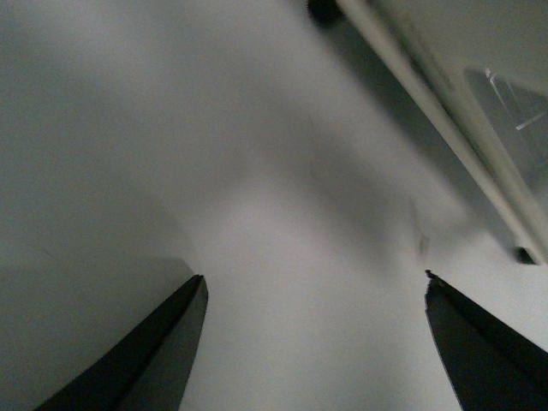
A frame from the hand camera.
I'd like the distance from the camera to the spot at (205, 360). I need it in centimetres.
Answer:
9.5
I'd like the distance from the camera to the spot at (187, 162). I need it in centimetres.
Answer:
10.0
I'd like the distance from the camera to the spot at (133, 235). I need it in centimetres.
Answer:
8.9
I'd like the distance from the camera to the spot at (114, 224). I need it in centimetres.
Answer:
8.7
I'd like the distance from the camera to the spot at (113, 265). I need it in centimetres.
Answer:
8.5
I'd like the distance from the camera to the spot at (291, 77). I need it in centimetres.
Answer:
12.6
